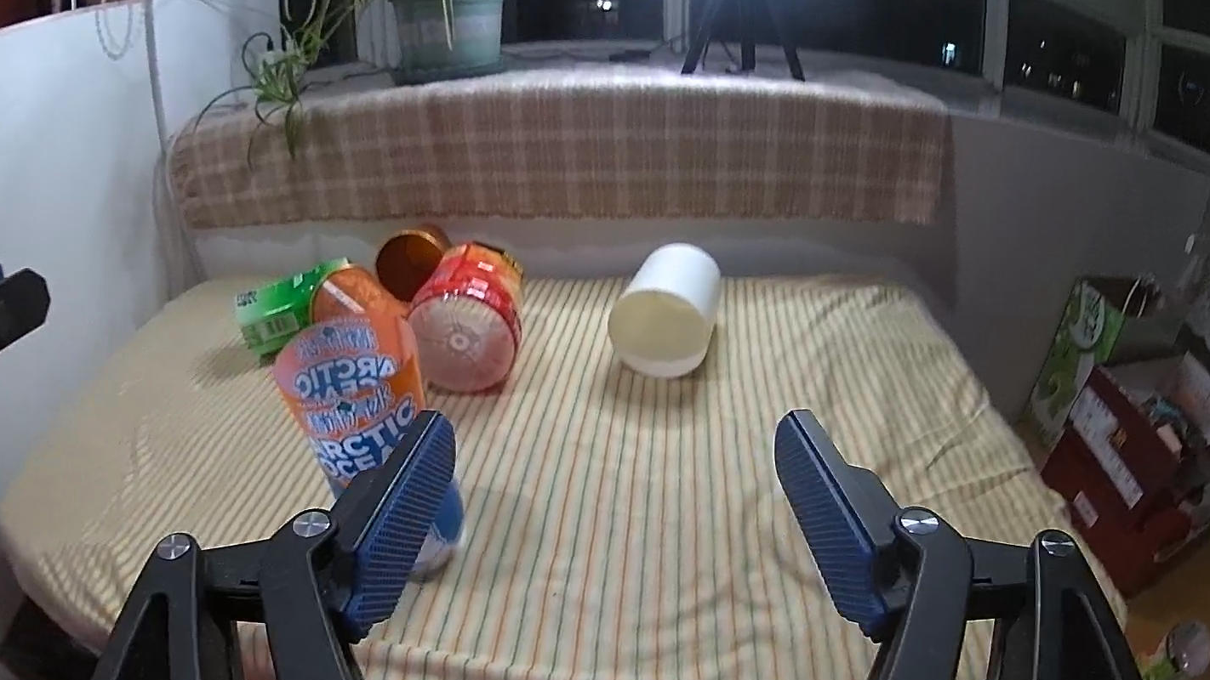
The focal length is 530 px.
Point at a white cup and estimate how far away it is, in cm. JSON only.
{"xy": [660, 325], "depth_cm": 35.9}
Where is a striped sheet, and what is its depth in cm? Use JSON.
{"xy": [632, 617], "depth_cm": 20.9}
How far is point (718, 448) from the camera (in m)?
0.311
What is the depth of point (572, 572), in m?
0.232
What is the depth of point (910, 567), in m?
0.062
